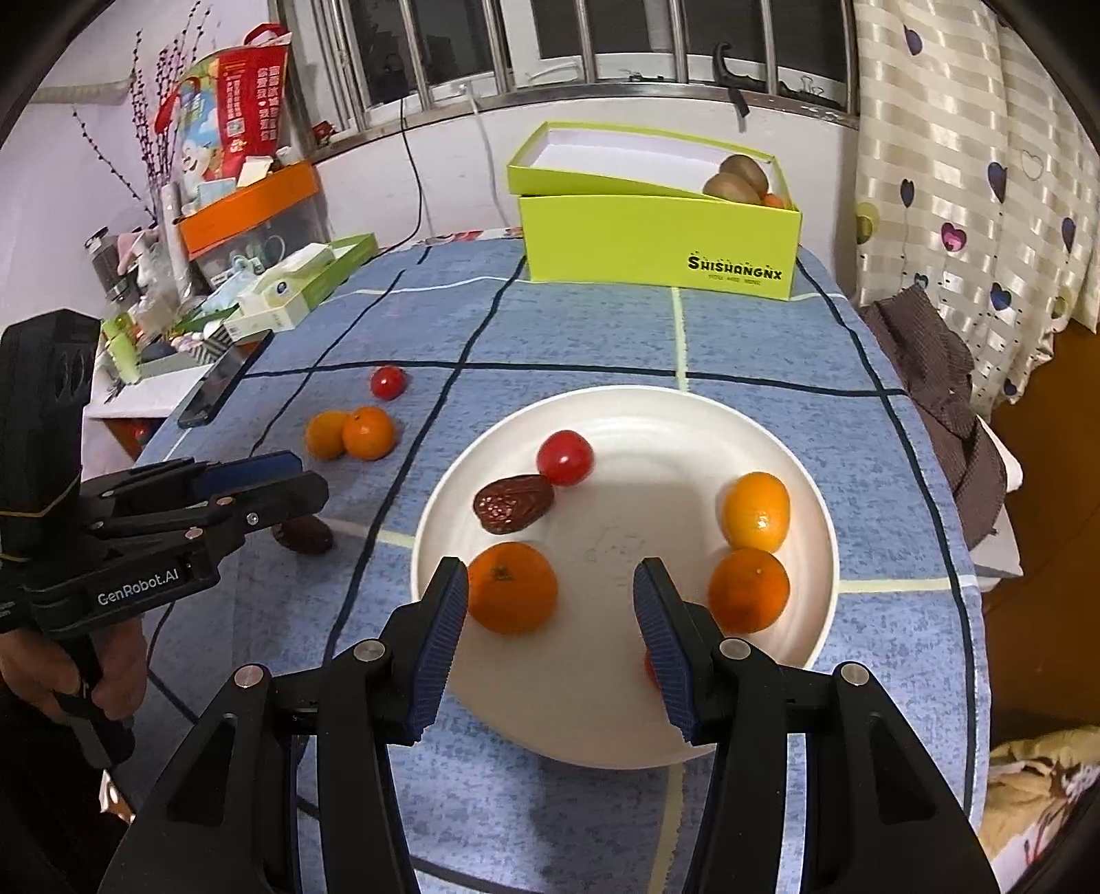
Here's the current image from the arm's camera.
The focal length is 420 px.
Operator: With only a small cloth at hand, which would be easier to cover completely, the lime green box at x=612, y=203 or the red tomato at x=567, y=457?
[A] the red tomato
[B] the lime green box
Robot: [A]
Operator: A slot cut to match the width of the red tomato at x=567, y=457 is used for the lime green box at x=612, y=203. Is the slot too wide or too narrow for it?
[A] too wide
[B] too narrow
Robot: [B]
